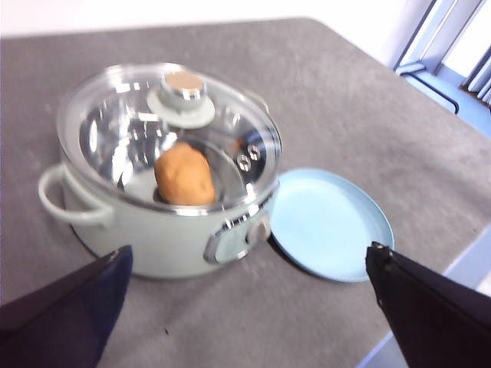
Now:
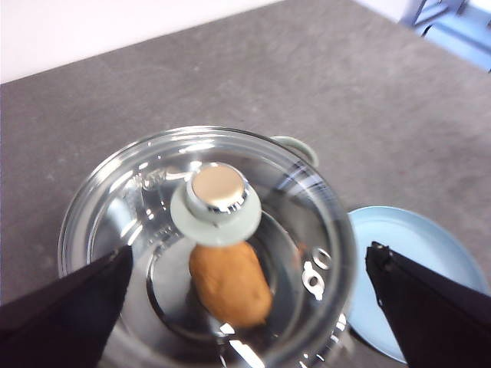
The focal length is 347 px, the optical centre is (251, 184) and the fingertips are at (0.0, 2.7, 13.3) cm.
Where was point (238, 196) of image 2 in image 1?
[197, 90]
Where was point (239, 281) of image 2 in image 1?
[192, 173]
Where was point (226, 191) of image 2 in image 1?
[190, 86]
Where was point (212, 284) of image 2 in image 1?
[170, 173]
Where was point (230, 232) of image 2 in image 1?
[188, 120]
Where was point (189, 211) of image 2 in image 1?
[162, 102]
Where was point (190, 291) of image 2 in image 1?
[152, 196]
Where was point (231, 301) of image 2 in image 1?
[183, 186]
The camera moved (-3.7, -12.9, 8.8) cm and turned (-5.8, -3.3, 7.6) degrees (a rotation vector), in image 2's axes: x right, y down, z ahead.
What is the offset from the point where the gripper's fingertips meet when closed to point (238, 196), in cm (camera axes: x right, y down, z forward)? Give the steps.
Same point in image 1: (197, 90)
Lens distortion: small
Corrected for the turn = (197, 90) rotated by (5.8, 3.3, -7.6) degrees = (201, 59)
Shift in y = 59 - 196 = -137 px
Pixels from centre = 59 - 184 = -125 px
Depth = (focal length × move down - pixels from centre × move ahead) / shift = (347 × (-12.9) - (-125) × 8.8) / (-137) = (-4476.3 - (-1100)) / (-137) = -3376.3 / (-137) = 24.6 cm
Right of the camera = (x - centre x) × depth / focal length = (238 - 251) × 24.6 / 347 = -0.9 cm
Down from the camera = (y - centre y) × depth / focal length = (196 - 184) × 24.6 / 347 = 0.9 cm
From the fingertips = (right, down, depth) - fingertips = (-0.9, 0.9, 24.6) - (0.0, 2.7, 13.3) = (-0.9, -1.8, 11.3) cm
Between the fingers? no
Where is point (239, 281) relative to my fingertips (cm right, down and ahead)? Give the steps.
Same point in image 1: (192, 173)
Lens distortion: small
Corrected for the turn = (192, 173) rotated by (5.8, 3.3, -7.6) degrees = (209, 145)
Shift in y = 145 - 281 = -136 px
Pixels from centre = 145 - 184 = -39 px
Depth = (focal length × move down - pixels from centre × move ahead) / shift = (347 × (-12.9) - (-39) × 8.8) / (-136) = (-4476.3 - (-343.2)) / (-136) = -4133.1 / (-136) = 30.4 cm
Right of the camera = (x - centre x) × depth / focal length = (239 - 251) × 30.4 / 347 = -1.1 cm
Down from the camera = (y - centre y) × depth / focal length = (281 - 184) × 30.4 / 347 = 8.5 cm
From the fingertips = (right, down, depth) - fingertips = (-1.1, 8.5, 30.4) - (0.0, 2.7, 13.3) = (-1.1, 5.8, 17.1) cm
Between the fingers? no
